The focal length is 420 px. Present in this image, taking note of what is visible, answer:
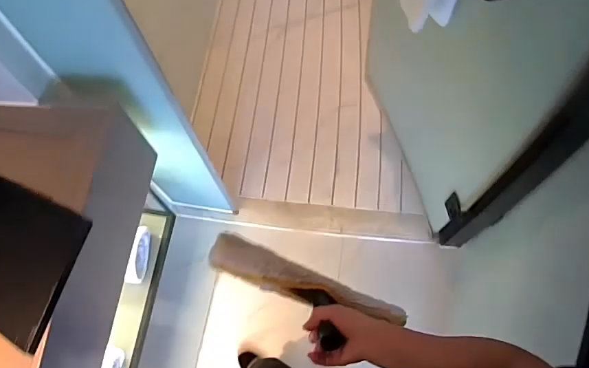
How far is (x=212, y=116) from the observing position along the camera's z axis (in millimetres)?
1570

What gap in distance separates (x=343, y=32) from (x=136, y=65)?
121.4 cm

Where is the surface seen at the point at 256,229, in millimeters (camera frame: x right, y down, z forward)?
(-124, 154, 1415)

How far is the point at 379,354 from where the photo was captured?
48.5 cm

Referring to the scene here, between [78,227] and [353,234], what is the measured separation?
961 millimetres

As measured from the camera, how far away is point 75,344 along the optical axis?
585mm

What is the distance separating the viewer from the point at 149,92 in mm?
731

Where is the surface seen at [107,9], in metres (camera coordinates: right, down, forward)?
(-0.255, -0.246, 0.514)

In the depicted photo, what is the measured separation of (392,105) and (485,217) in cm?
58.2

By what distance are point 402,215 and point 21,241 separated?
116.1cm

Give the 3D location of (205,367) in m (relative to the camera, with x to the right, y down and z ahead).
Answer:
(-0.250, 0.586, 1.227)

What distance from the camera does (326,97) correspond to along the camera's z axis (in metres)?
1.575

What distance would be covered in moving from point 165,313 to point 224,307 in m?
0.197

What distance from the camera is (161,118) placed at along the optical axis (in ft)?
2.640

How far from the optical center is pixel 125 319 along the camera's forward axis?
100.3 cm

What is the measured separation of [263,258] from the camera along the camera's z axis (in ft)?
2.079

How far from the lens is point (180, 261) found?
1.345 metres

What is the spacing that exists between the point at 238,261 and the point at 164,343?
0.826 m
